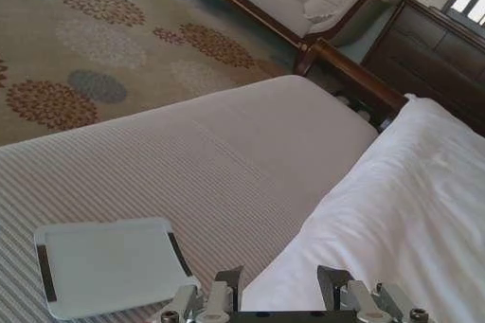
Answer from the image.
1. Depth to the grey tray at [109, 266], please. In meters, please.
approximately 0.497 meters
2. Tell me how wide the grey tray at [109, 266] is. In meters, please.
approximately 0.188 meters
